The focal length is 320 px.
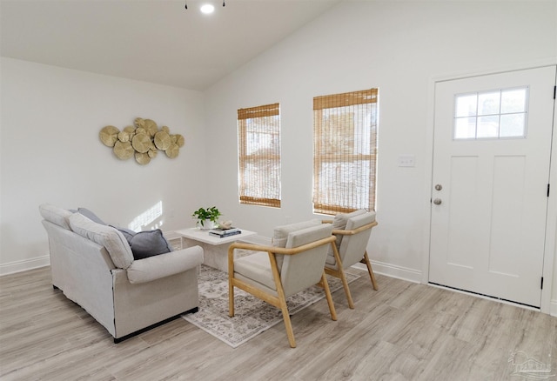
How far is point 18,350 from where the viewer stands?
90.7 inches

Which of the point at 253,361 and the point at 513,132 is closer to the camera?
the point at 253,361

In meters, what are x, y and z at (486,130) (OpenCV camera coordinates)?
(1.96, -0.57, 3.02)

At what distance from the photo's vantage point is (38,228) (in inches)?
161

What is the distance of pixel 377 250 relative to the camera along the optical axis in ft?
12.6

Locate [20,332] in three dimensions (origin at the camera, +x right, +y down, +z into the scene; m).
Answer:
(-2.05, 1.13, 2.55)

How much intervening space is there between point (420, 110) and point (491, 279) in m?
1.81

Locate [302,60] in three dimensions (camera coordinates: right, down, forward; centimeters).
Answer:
(33, -177, 436)

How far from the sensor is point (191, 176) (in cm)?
577

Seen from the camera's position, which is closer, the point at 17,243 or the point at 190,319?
the point at 190,319

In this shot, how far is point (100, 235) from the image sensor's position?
225 cm

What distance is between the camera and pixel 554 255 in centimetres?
276

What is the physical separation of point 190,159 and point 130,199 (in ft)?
4.18

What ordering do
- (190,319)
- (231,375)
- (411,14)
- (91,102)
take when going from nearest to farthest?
(231,375), (190,319), (411,14), (91,102)

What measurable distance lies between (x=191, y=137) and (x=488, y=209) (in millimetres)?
4615

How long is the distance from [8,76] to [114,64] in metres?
1.18

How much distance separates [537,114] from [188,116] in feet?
15.9

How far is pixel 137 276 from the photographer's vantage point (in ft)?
7.50

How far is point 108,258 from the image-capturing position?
7.50 ft

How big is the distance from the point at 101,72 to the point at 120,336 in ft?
12.2

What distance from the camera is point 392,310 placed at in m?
2.88

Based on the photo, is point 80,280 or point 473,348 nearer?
point 473,348

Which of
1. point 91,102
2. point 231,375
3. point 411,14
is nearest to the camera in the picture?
point 231,375
